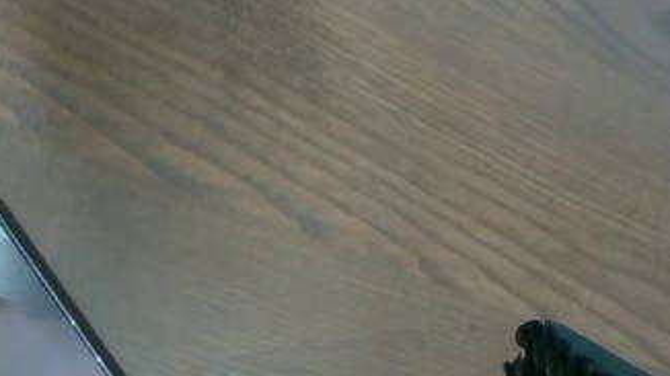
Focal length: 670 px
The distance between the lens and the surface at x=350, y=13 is 40.8 centimetres.
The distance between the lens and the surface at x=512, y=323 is 44.6 centimetres.
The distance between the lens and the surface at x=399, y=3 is 42.6 centimetres.
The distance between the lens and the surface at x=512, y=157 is 45.8 centimetres.
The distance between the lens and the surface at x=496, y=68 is 45.8 centimetres.
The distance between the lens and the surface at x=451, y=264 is 42.8 centimetres.
